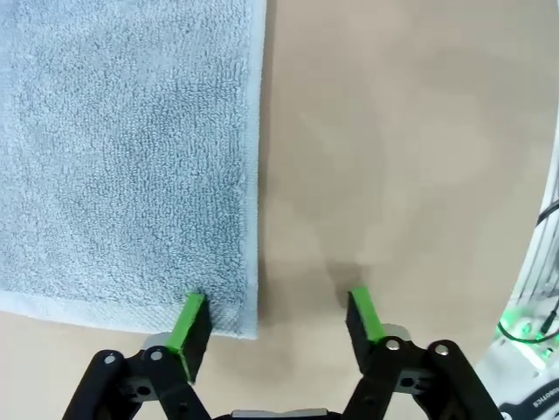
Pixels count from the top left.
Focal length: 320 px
(1) Along the viewing direction, how far away is the spot at (254, 269)?
[1] 6 inches
[2] 9 inches
[3] 3 inches
[4] 2 inches
Solution: 1
(2) Tell me which of the spot at (443, 311) and the spot at (182, 105) is more distant from the lens.
[1] the spot at (443, 311)
[2] the spot at (182, 105)
Solution: 1
(3) I need to know which is nearer the camera, the spot at (539, 226) or the spot at (424, 17).
[1] the spot at (424, 17)
[2] the spot at (539, 226)
Solution: 1
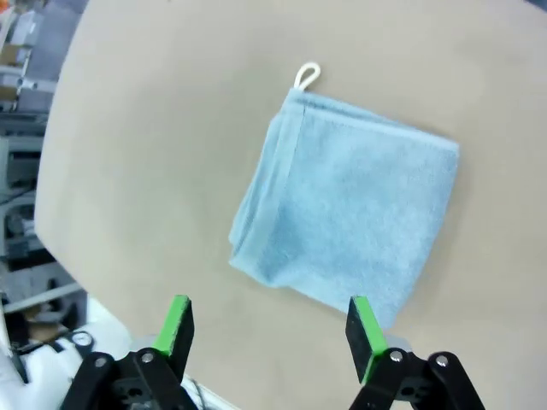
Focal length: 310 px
(4) Along the viewing direction, how far away is the spot at (412, 243)?
[1] 10 inches
[2] 3 inches
[3] 5 inches
[4] 1 inch
Solution: 1
(5) Tell me which of the spot at (97, 266) and the spot at (339, 271) is more distant from the lens.
[1] the spot at (97, 266)
[2] the spot at (339, 271)
Solution: 1
(6) I need to know which is nearer the camera, the spot at (330, 39) or the spot at (132, 170).
[1] the spot at (132, 170)
[2] the spot at (330, 39)
Solution: 2
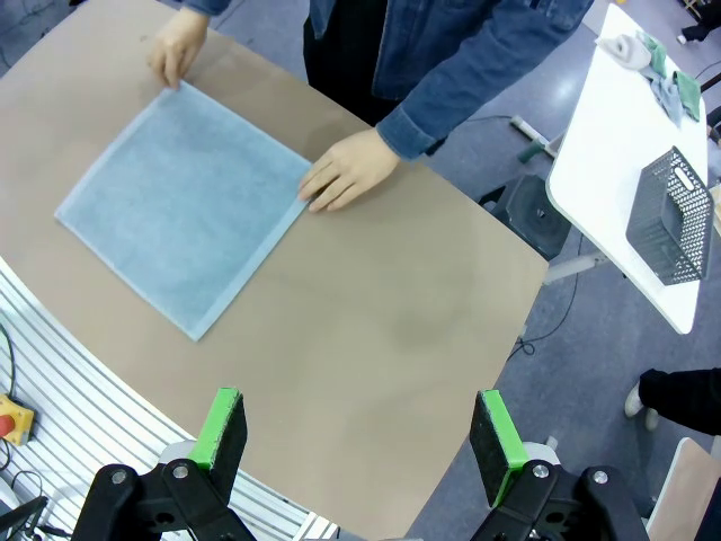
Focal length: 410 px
(7) Along the viewing direction, how far away is the spot at (712, 328)?
[1] 178 inches
[2] 83 inches
Solution: 2
(8) Tell me which of the spot at (610, 197) and the spot at (457, 17) is more distant from the lens.
[1] the spot at (457, 17)
[2] the spot at (610, 197)
Solution: 2
(9) I need to know which is nearer the camera, the spot at (71, 449) or the spot at (606, 282).
[1] the spot at (71, 449)
[2] the spot at (606, 282)
Solution: 1
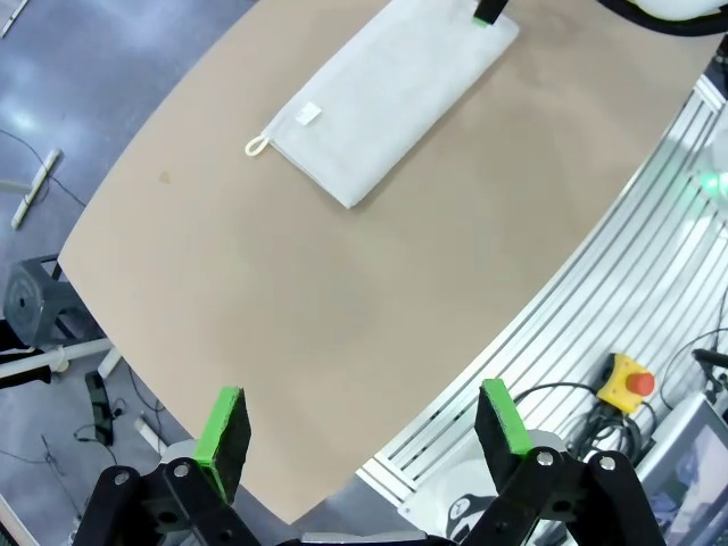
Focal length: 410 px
(10) Along the viewing direction, how far away is the spot at (647, 471)?
[1] 10 inches
[2] 22 inches
Solution: 2
(11) Tell me which of the spot at (620, 405) and the spot at (60, 187) is more distant from the lens.
[1] the spot at (60, 187)
[2] the spot at (620, 405)
Solution: 1
(12) I need to know which is nearer the camera, the spot at (581, 440) or the spot at (380, 502).
[1] the spot at (581, 440)
[2] the spot at (380, 502)
Solution: 1
